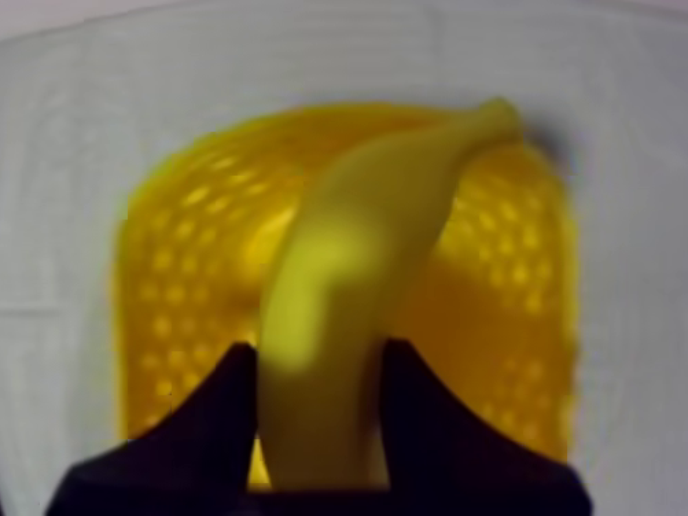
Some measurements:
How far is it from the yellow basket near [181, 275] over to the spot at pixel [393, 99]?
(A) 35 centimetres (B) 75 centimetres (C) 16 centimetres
(C)
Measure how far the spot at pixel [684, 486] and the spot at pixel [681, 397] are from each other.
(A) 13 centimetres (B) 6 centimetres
(B)
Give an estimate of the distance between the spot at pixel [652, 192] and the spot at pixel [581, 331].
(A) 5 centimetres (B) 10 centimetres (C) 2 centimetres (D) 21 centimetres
(B)
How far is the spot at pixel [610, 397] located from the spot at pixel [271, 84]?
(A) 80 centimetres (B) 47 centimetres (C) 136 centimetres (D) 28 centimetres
(D)
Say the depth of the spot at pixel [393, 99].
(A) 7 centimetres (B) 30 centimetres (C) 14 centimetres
(B)
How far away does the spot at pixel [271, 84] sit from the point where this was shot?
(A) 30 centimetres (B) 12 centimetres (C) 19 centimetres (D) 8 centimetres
(A)
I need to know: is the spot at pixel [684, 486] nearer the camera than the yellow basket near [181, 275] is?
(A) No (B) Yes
(A)
